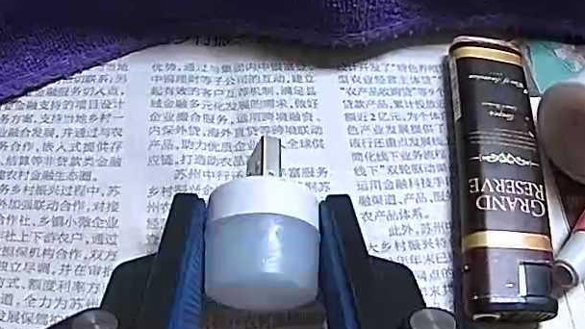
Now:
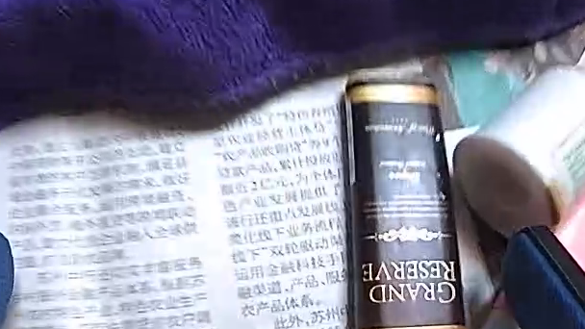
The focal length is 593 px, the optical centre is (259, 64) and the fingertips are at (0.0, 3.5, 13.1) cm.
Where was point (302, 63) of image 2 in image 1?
[418, 22]
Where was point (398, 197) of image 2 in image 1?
[497, 130]
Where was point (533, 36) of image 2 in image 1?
out of view
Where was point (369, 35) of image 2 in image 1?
[471, 7]
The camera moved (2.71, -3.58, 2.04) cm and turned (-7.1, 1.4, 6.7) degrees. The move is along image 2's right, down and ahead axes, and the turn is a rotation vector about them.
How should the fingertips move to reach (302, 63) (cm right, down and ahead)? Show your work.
Same point in image 1: (418, 22)
Lens distortion: small
Corrected for the turn = (418, 22) rotated by (7.1, -1.4, -6.7) degrees = (395, -70)
Shift in y = -70 − 63 = -133 px
Pixels from centre = -70 − 64 = -134 px
Depth = (focal length × move down − pixels from centre × move ahead) ÷ shift = (593 × (-3.58) − (-134) × 2.04) ÷ (-133) = (-2122.94 − (-273.36)) ÷ (-133) = -1849.58 ÷ (-133) = 13.9 cm
Right of the camera = (x − centre x) × depth ÷ focal length = (302 − 259) × 13.9 ÷ 593 = 1.0 cm
Down from the camera = (y − centre y) × depth ÷ focal length = (63 − 64) × 13.9 ÷ 593 = 0.0 cm
Offset = (right, down, depth) − fingertips = (1.0, 0.0, 13.9) − (0.0, 3.5, 13.1) = (1.0, -3.5, 0.8) cm
Would the fingertips close on that exact spot? no
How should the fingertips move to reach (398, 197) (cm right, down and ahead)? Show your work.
Same point in image 1: (497, 130)
Lens distortion: noticeable, but triangulation still works here
Corrected for the turn = (497, 130) rotated by (7.1, -1.4, -6.7) degrees = (481, 29)
Shift in y = 29 − 197 = -168 px
Pixels from centre = 29 − 64 = -35 px
Depth = (focal length × move down − pixels from centre × move ahead) ÷ shift = (593 × (-3.58) − (-35) × 2.04) ÷ (-168) = (-2122.94 − (-71.4)) ÷ (-168) = -2051.54 ÷ (-168) = 12.2 cm
Right of the camera ≈ 3.0 cm
Down from the camera ≈ 2.8 cm
Offset = (right, down, depth) − fingertips = (3.0, 2.8, 12.2) − (0.0, 3.5, 13.1) = (3.0, -0.7, -0.9) cm
Would the fingertips close on that exact spot? maybe
